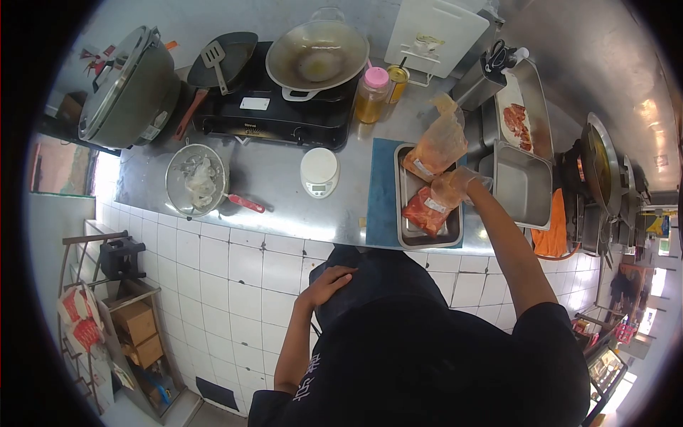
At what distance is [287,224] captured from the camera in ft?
2.15

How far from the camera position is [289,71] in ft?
1.60

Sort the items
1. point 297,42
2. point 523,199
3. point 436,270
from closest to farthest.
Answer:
point 297,42 < point 523,199 < point 436,270

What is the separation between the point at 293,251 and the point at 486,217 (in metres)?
1.33

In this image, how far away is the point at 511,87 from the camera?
70.5 cm

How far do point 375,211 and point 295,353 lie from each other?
1.507 ft

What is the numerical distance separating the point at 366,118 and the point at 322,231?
1.272 ft

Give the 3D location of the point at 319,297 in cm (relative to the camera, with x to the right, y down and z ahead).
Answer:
(-10.2, 20.4, 48.4)

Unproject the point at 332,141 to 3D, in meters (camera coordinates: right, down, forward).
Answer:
(-0.087, -0.205, 0.607)

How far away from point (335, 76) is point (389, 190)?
38.4cm

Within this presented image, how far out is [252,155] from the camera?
2.171 feet

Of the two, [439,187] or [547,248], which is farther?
[547,248]

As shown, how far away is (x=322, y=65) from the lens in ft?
1.71

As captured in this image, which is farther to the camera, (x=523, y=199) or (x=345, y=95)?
(x=523, y=199)

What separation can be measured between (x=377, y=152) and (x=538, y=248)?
0.81 meters

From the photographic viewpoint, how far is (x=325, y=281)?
1.692 ft

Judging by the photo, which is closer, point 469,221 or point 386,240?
point 386,240

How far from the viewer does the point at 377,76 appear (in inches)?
17.81

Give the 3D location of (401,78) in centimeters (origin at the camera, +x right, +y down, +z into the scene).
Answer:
(11.9, -40.3, 56.6)

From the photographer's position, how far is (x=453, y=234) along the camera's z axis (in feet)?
2.12

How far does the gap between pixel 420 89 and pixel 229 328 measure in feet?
7.06

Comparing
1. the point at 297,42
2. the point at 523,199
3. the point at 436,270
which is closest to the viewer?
the point at 297,42

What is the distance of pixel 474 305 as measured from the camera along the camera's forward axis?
1.53 m
